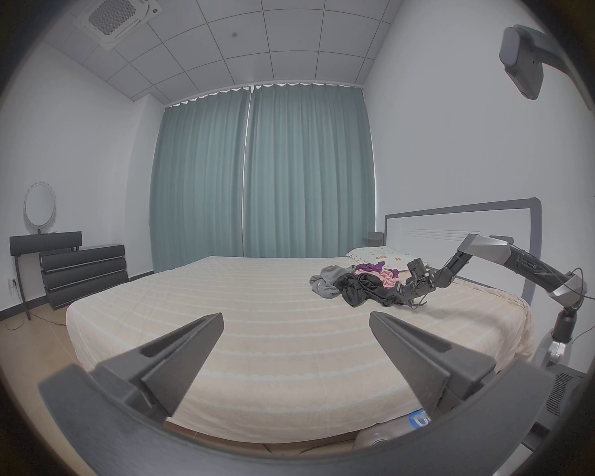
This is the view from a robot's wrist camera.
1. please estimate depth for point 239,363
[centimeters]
roughly 31.1 cm
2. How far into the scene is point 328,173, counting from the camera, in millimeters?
roughly 1931 mm
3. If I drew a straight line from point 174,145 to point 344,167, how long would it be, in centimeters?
roughly 258.9 cm
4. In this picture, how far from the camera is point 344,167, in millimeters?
roughly 1929 mm
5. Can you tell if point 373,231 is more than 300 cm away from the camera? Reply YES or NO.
NO
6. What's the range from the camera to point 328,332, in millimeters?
roughly 450 mm
